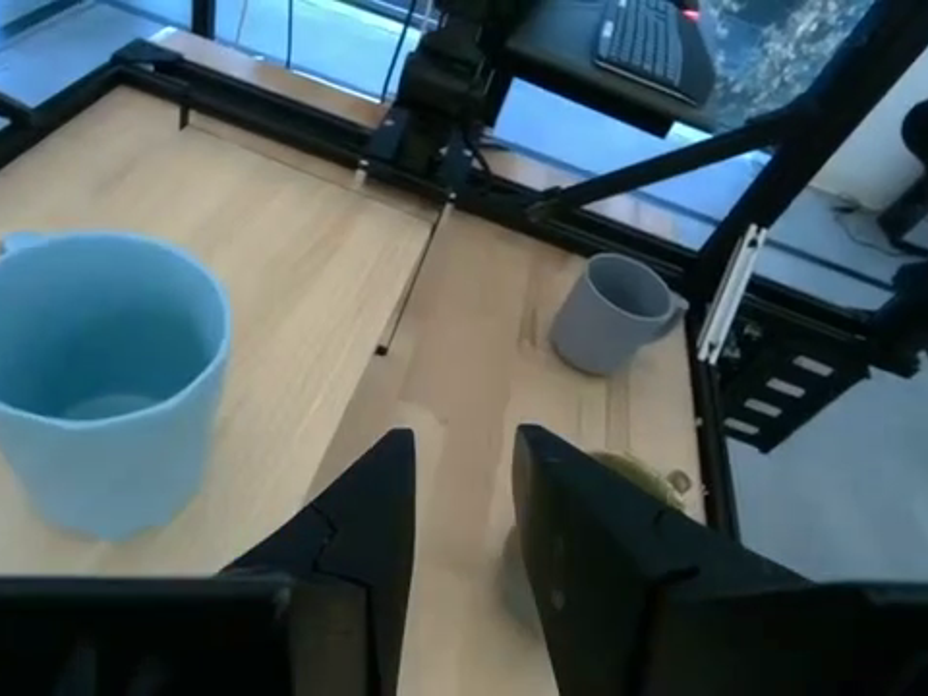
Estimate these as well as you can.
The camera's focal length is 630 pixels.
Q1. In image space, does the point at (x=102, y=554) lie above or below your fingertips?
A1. Below.

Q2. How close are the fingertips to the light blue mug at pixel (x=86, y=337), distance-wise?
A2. 20.3 cm.

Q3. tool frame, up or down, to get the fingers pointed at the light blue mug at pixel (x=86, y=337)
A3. Down.

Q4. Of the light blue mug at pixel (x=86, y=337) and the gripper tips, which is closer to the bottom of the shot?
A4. The gripper tips.

